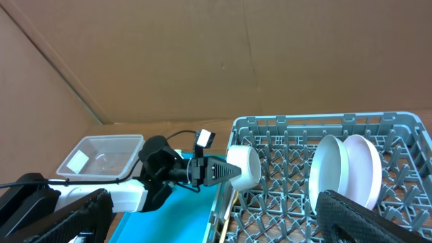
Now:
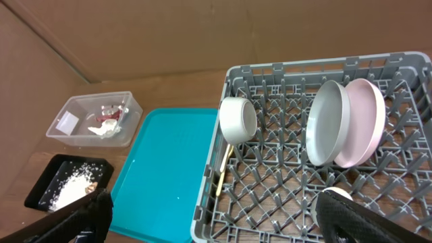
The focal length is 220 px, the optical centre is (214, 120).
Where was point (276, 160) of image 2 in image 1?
[280, 210]
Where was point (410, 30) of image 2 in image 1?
[400, 92]
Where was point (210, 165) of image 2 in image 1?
[215, 212]
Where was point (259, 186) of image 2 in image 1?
[263, 237]
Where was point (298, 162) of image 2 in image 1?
[302, 213]
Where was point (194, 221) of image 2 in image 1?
out of view
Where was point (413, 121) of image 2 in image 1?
[412, 177]
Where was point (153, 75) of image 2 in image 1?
[164, 121]
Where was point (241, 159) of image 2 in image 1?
[245, 207]
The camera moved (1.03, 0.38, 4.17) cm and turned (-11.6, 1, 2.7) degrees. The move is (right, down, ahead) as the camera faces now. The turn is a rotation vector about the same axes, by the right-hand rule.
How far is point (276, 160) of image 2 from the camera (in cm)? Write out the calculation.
In image 1: (280, 210)
Lens distortion: small
Without the rotation = (280, 210) rotated by (11.6, -1, -2.7) degrees = (275, 158)
Shift in y = 158 - 160 = -2 px, too small to triangulate
Depth ≈ 56.0 cm
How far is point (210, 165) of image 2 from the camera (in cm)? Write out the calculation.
In image 1: (215, 212)
Lens distortion: small
Without the rotation = (215, 212) rotated by (11.6, -1, -2.7) degrees = (214, 163)
Shift in x = 214 - 210 = 4 px, too small to triangulate
Depth ≈ 52.4 cm
